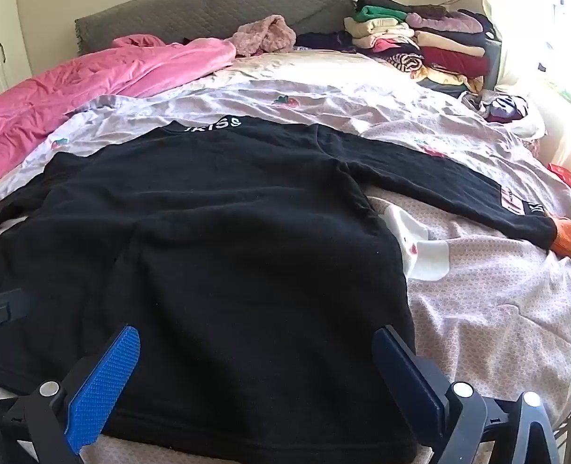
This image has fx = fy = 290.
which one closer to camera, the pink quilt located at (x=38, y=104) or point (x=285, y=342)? point (x=285, y=342)
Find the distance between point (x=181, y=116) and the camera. 0.522 metres
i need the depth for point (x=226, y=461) 0.130 metres
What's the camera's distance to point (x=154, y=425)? 0.135 metres
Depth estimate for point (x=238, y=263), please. 0.220 metres
